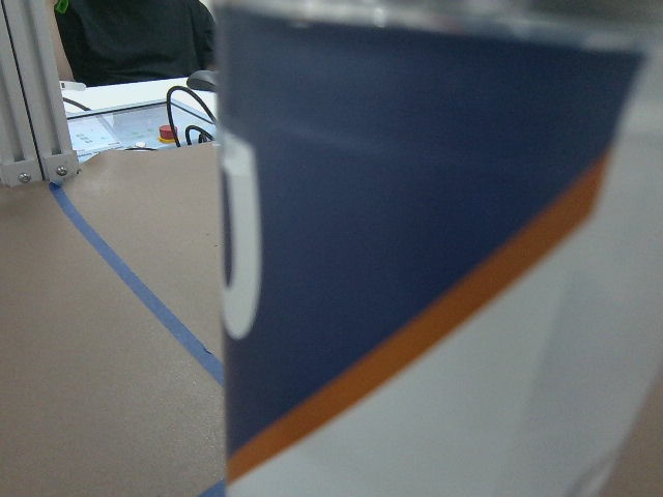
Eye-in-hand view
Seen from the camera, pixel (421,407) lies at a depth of 144 mm.
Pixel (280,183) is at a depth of 143 mm.
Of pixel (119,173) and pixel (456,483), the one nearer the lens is pixel (456,483).
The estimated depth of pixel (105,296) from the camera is 334 mm.
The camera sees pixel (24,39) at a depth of 403 mm.
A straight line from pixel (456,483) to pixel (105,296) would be 271 mm long.
